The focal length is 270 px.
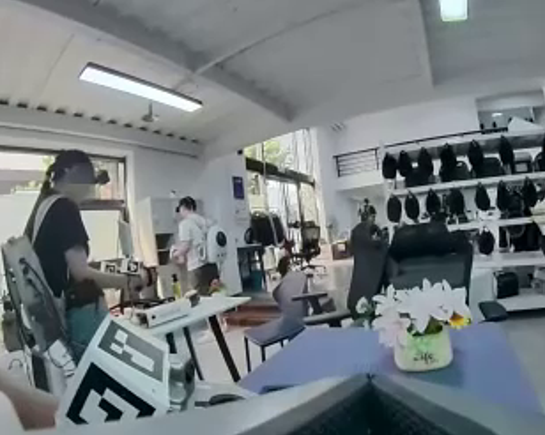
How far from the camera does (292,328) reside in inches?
76.79

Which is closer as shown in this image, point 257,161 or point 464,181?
point 464,181

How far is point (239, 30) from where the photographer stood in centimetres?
223.7

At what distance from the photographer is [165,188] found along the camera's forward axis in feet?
14.369

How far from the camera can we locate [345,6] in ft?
6.130

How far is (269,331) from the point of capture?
1969 millimetres

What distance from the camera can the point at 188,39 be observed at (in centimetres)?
231.7

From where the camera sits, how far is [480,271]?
159.0 cm

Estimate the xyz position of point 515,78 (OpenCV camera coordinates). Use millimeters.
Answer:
(2537, -1721, 2024)

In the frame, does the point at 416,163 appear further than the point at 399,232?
Yes

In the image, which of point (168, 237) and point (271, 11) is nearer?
point (271, 11)

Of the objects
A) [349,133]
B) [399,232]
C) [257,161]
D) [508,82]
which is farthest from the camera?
[257,161]

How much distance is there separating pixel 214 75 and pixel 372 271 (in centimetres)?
253.0

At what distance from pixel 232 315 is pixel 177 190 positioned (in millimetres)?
2203

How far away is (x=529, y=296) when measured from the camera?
173.6 cm

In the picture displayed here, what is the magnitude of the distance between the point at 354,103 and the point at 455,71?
1.323 meters

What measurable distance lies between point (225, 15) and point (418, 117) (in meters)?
3.359

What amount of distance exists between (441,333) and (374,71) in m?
3.179

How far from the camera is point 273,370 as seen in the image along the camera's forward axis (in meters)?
0.605

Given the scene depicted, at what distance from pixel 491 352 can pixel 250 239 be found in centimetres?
496.8

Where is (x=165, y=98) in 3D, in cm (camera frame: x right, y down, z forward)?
(-105.2, -110.9, 257.4)

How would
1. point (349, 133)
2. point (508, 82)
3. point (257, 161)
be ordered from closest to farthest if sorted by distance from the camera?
point (508, 82) < point (349, 133) < point (257, 161)

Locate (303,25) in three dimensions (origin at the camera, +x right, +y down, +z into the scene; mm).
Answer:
(157, -1696, 2174)
